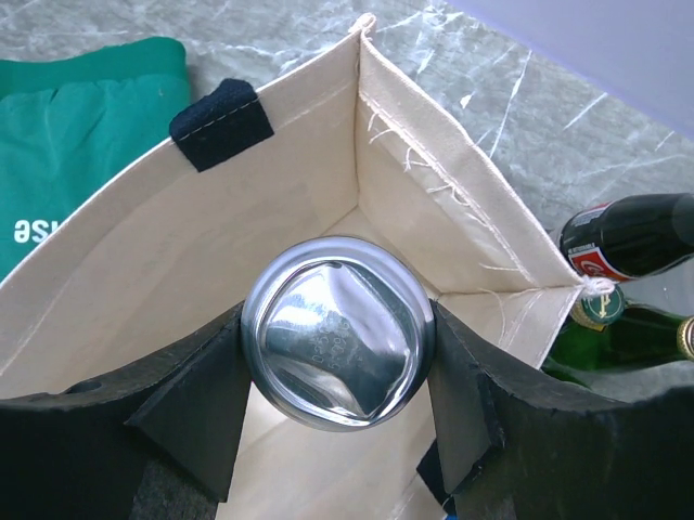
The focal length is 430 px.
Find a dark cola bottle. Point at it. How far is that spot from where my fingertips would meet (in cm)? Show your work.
Where the fingertips would meet: at (340, 310), depth: about 14.9 cm
Dark cola bottle: at (634, 237), depth: about 25.7 cm
Ahead = object depth - fingertip depth = 25.7 - 14.9 = 10.8 cm
Right of the fingertips: about 17.5 cm
Down from the fingertips: about -3.0 cm
Straight-line distance = sqrt(ahead^2 + right^2 + down^2) = sqrt(10.8^2 + 17.5^2 + (-3.0)^2) = 20.8 cm
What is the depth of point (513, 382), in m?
0.08
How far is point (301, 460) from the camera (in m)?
0.32
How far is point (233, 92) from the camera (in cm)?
16.4
